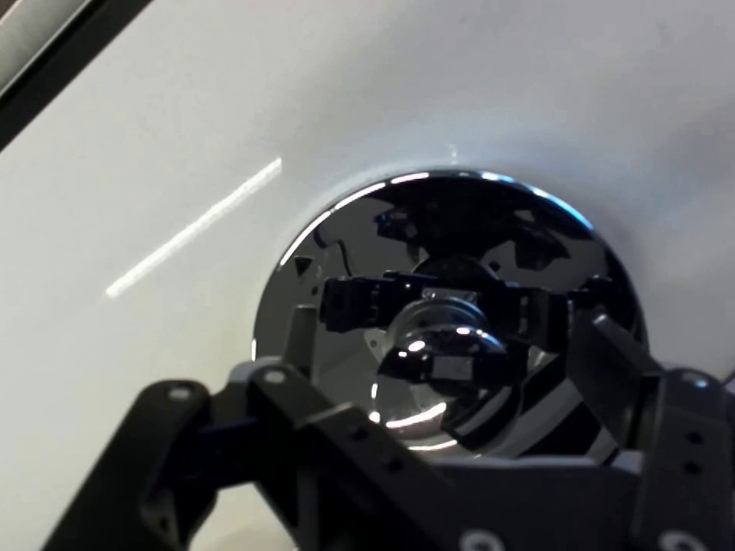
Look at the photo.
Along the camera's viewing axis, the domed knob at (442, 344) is 0.186 metres out.
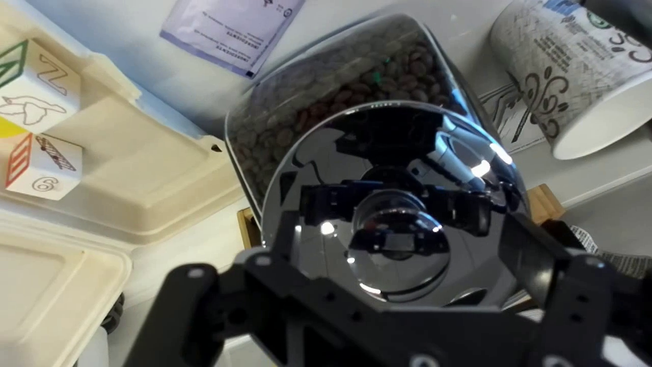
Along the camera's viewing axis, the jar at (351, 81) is 0.200 metres out.
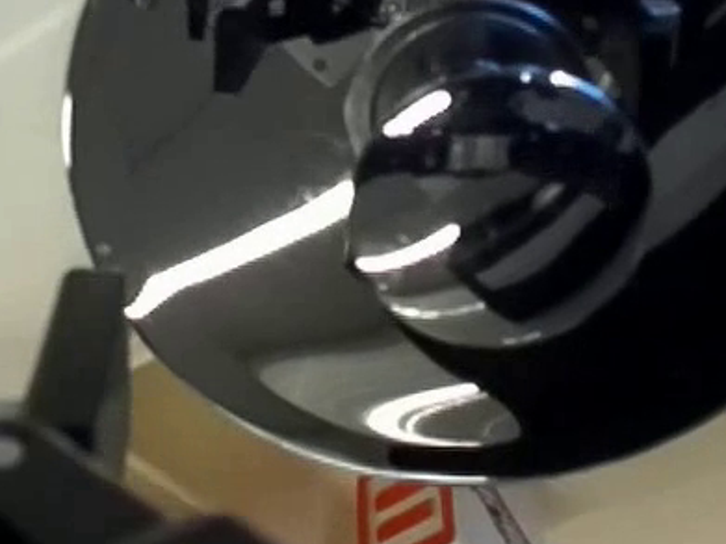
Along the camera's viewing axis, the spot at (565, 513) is 0.340 metres out.
